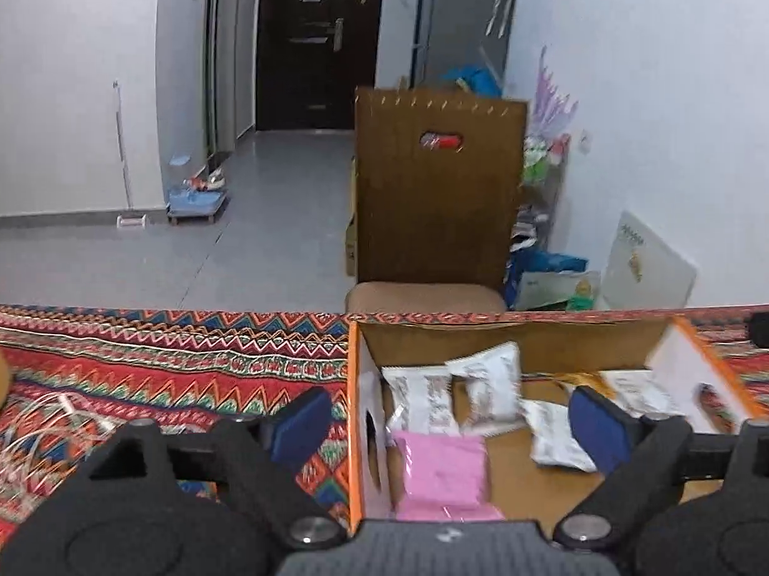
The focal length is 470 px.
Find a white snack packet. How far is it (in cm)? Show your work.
Position in the image: (491, 374)
Opposite edges: (480, 352), (501, 434)
Size in the image = sqrt((501 - 480)^2 + (434 - 352)^2) = 85 px
True size: about 7.4 cm
Distance from the camera = focal length * true size / size in the image = 470 * 7.4 / 85 = 40.9 cm
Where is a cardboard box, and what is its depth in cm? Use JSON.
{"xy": [526, 490], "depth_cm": 33.1}
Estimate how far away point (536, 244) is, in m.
2.108
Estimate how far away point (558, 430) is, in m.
0.364
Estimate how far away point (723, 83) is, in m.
0.972
